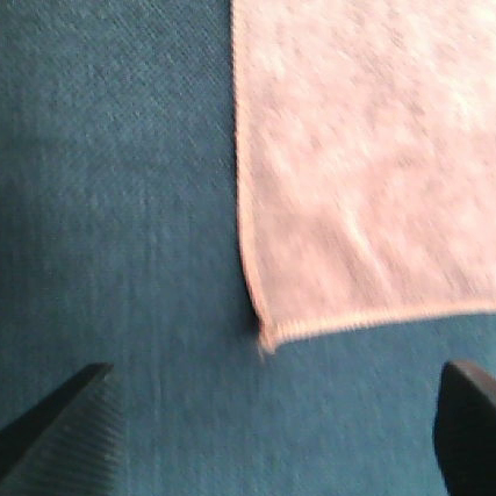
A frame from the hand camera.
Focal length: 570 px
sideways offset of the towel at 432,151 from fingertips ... Right 7.2 cm
